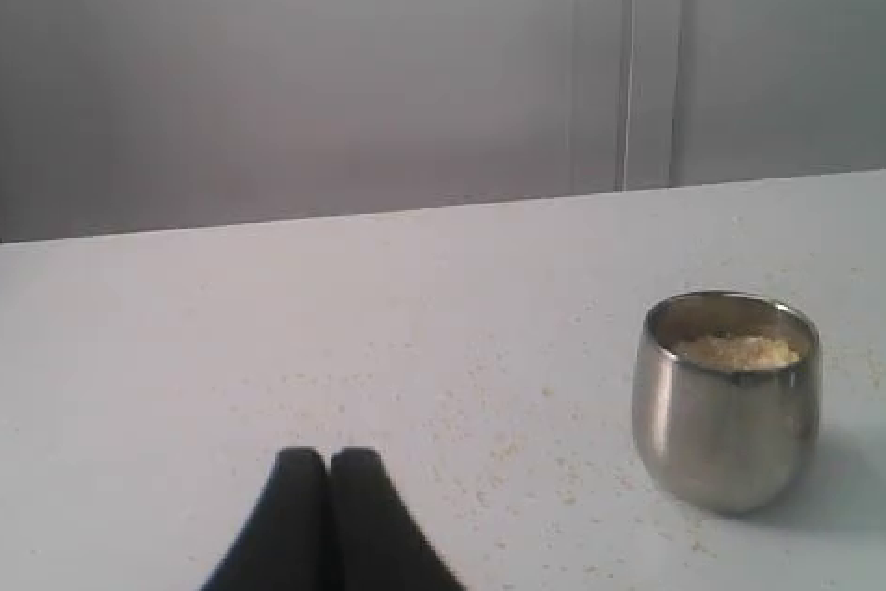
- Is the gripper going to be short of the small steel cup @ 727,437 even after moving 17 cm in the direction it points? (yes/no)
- yes
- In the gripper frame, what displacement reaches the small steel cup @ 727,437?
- 16.1 cm to the right; 11.7 cm down; 21.6 cm forward
